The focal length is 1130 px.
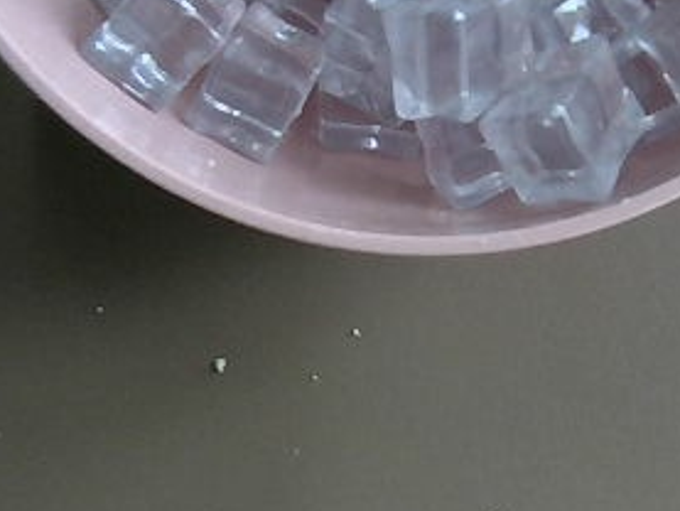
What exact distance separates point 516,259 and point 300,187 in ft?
0.256

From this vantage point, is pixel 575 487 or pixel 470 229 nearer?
pixel 470 229

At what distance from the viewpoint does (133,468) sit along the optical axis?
0.310 m

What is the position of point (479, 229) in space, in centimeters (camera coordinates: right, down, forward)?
(2.6, -0.5, 21.1)

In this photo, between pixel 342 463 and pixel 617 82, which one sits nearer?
pixel 617 82

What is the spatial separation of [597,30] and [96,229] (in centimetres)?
14.9

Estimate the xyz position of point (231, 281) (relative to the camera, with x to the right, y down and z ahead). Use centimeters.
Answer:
(-2.8, 0.7, 30.7)

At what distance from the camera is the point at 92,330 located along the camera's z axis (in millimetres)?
312

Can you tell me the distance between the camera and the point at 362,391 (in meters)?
0.302

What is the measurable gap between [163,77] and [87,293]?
90 mm

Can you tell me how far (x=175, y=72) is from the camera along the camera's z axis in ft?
0.795

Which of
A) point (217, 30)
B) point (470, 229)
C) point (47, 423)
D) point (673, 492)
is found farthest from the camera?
point (47, 423)

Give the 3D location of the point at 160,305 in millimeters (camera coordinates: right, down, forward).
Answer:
(-47, 14, 309)

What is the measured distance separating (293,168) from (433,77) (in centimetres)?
4.5

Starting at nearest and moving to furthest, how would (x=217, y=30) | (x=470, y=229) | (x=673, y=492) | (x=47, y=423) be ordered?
(x=470, y=229)
(x=217, y=30)
(x=673, y=492)
(x=47, y=423)

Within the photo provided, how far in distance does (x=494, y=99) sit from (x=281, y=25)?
0.178 feet

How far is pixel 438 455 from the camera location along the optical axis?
0.300 meters

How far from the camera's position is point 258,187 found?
0.752 feet

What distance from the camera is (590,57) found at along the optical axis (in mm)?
214

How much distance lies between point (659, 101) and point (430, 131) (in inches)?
1.88

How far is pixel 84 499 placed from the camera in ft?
1.023

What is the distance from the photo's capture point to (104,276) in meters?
0.311

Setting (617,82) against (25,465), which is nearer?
(617,82)
